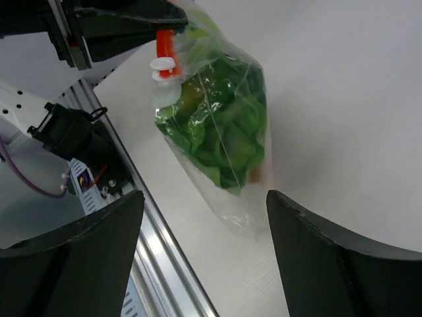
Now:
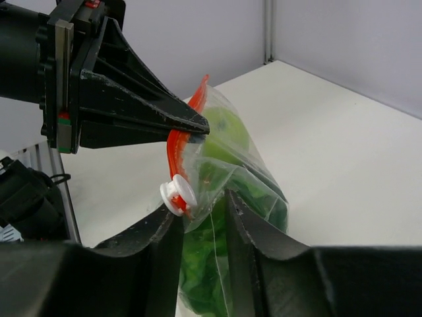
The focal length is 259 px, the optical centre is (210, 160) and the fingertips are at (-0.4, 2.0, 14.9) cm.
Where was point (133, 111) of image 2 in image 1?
[124, 27]
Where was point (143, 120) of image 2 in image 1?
[134, 31]
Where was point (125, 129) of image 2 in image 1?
[122, 41]
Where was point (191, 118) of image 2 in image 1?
[170, 14]
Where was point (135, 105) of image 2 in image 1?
[124, 23]
